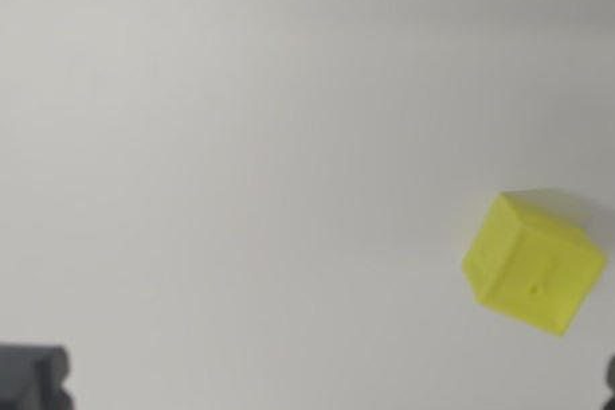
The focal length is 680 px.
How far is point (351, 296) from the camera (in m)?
0.441
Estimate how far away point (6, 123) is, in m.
0.404
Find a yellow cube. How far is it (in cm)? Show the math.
Pixel: (535, 264)
Opposite edges: (476, 237), (586, 295)
Apparent size = √((586 - 476)² + (295 - 237)²) = 124 px
Actual size ≈ 7.1 cm
Distance = focal length × actual size / apparent size = 680 × 7.1 / 124 = 38.9 cm
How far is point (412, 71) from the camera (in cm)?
39.7
